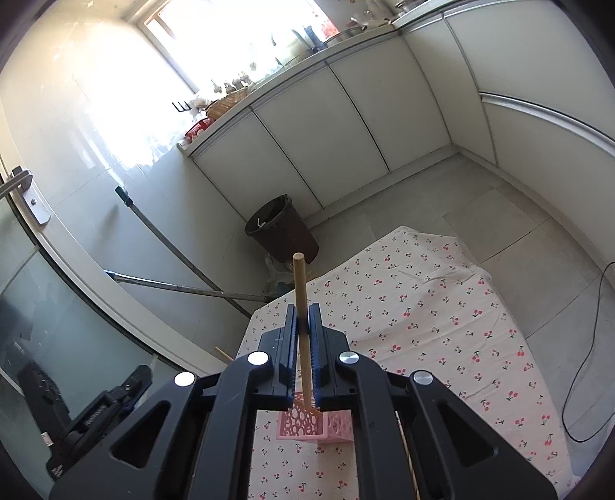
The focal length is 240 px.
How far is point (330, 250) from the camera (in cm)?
111.8
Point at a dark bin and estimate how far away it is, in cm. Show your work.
Position in the image: (285, 235)
Edges: (263, 247), (304, 223)
Size in the image = √((304 − 263)² + (247 − 223)²) = 48 px
Actual size ≈ 21.5 cm
Depth = focal length × actual size ÷ size in the image = 240 × 21.5 ÷ 48 = 107.5 cm
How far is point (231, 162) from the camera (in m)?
1.072
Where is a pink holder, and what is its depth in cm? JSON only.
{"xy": [298, 424], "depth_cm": 26.4}
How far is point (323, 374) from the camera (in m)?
0.072
